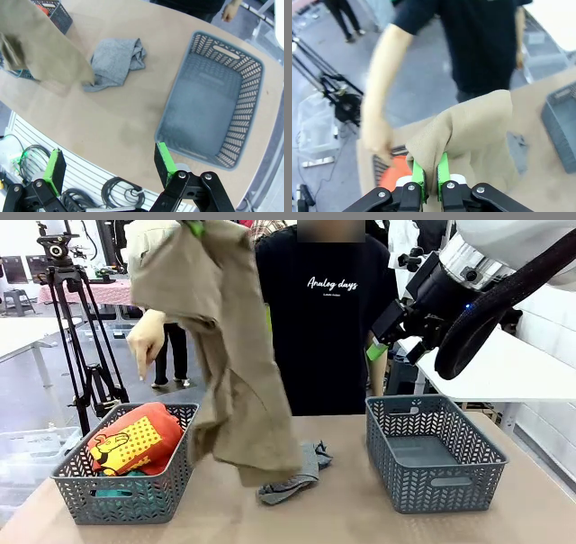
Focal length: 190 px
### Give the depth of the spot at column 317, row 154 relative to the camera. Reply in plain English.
The spot at column 317, row 154 appears at a camera distance of 1.87 m.

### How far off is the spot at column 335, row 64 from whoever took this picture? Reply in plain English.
From the lens, the spot at column 335, row 64 is about 2.50 m away.

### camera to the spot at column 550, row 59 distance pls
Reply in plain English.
The spot at column 550, row 59 appears at a camera distance of 1.68 m.

